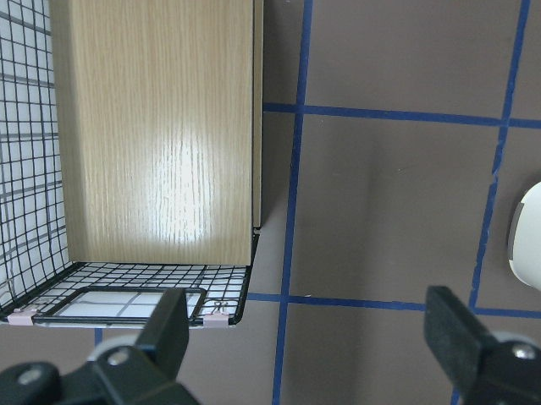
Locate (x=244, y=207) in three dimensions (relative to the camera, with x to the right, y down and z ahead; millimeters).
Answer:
(-30, 6, 449)

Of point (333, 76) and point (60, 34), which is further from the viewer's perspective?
point (333, 76)

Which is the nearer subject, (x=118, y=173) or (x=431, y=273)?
(x=118, y=173)

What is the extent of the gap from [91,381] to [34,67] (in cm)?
37.9

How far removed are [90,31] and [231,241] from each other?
259 mm

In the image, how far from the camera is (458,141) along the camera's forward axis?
47.0 centimetres

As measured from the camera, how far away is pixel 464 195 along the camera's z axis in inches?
18.77

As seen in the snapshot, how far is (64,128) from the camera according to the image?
40.0 cm

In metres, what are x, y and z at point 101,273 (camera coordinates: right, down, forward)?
(-0.181, 0.076, 0.420)

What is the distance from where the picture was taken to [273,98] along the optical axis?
0.46 meters

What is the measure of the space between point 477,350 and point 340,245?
38.4 cm

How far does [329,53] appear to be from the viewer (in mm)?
460

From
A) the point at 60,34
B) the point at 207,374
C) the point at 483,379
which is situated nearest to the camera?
the point at 483,379

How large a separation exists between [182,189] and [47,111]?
15.7cm

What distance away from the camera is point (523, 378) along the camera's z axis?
0.307 feet

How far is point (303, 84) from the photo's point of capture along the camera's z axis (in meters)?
0.46

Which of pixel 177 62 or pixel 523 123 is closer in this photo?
pixel 177 62

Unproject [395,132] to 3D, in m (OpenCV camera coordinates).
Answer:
(0.151, -0.085, 0.470)

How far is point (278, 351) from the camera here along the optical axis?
504mm

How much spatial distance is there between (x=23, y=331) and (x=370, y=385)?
1.485ft

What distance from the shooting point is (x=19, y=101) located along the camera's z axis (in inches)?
14.42

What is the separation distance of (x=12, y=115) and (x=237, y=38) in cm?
22.9

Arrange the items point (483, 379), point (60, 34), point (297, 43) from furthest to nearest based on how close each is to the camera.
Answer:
point (297, 43) > point (60, 34) > point (483, 379)
